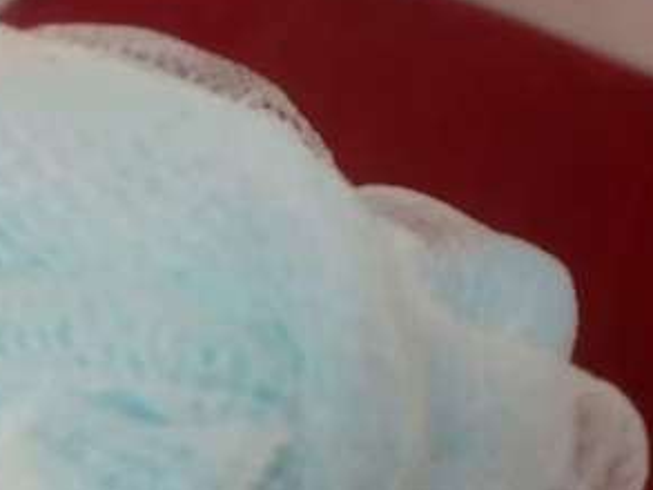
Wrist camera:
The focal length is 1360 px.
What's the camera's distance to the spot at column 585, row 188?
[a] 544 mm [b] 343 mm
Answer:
a
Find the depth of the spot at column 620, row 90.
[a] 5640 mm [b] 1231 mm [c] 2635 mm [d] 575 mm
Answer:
d
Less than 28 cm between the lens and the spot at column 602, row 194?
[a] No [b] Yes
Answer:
a
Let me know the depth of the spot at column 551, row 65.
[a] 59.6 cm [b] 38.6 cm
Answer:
a
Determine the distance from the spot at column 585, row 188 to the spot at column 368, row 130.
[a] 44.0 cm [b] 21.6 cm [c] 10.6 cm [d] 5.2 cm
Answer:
c
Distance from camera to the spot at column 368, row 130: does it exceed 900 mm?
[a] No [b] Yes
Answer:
a
